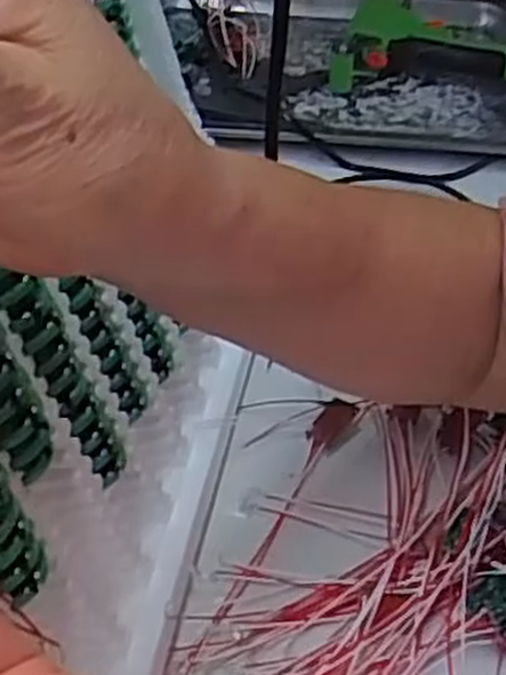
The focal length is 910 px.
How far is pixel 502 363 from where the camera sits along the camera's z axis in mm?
371

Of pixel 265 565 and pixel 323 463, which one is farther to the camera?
pixel 323 463

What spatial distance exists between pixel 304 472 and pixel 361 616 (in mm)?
86

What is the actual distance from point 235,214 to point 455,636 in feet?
0.771

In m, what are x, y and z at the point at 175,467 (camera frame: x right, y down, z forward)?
(-0.037, 0.061, 0.434)

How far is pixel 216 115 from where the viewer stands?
667 mm

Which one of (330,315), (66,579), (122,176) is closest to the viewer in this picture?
(122,176)

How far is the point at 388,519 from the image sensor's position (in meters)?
0.427

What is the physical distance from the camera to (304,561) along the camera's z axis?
0.414m

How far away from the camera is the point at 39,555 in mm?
311

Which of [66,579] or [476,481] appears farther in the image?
[476,481]

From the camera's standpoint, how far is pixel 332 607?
0.400 metres

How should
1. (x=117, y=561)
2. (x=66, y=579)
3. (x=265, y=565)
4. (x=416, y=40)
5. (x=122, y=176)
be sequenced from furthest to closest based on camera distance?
(x=416, y=40)
(x=265, y=565)
(x=117, y=561)
(x=66, y=579)
(x=122, y=176)

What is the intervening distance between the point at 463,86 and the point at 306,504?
438 mm

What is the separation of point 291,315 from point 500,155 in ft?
1.398

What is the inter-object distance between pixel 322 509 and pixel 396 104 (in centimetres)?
40.2

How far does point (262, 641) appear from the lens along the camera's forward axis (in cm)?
38.8

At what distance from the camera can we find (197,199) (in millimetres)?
222

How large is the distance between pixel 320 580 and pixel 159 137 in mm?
257

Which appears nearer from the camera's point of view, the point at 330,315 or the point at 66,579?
the point at 330,315

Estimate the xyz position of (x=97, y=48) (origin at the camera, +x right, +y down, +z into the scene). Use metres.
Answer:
(-0.033, -0.061, 0.190)

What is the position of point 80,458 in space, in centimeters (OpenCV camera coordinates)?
(-6.5, 4.5, 34.6)

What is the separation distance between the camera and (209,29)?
2.377 ft
